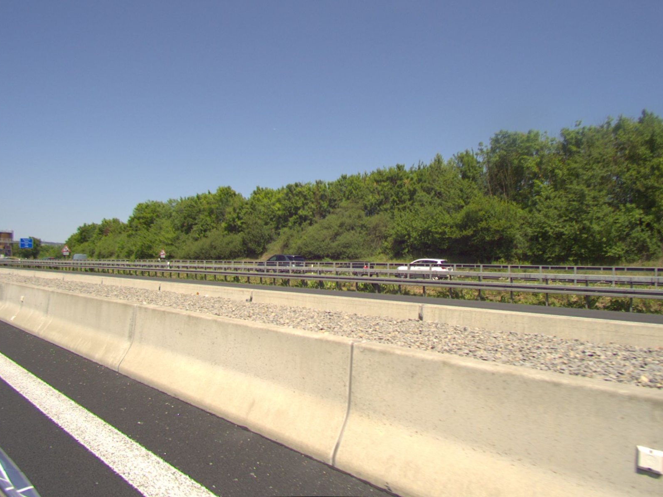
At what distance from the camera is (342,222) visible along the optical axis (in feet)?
169

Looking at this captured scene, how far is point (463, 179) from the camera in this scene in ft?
140

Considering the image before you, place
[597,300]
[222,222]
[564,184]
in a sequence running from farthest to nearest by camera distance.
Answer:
1. [222,222]
2. [564,184]
3. [597,300]

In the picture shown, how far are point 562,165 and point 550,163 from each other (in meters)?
2.42

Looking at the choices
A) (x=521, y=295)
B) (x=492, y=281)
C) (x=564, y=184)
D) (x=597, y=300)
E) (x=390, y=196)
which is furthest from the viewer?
(x=390, y=196)

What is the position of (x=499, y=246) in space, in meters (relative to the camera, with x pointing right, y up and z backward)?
(15.34, 0.23, -38.33)

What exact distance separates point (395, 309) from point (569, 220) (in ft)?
94.4

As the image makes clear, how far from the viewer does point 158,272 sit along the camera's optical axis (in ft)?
117

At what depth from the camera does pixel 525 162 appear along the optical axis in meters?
39.2

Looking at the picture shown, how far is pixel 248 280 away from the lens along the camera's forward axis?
31.1 m

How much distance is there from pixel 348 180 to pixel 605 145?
114 feet

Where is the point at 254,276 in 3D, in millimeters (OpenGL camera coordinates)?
(-5122, -1837, -27300)

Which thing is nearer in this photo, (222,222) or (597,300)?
(597,300)

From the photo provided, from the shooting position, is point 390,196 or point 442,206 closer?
point 442,206

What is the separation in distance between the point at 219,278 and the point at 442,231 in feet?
71.3

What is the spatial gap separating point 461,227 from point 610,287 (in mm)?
24660

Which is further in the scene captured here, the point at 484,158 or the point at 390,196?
the point at 390,196

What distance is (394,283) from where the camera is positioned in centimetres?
2048

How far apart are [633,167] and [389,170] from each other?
2922 cm

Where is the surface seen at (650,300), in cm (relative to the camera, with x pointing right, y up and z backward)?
(1200, -190, -1591)

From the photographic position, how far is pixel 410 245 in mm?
44351

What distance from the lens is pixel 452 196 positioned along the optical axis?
139 feet

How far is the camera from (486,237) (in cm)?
3702
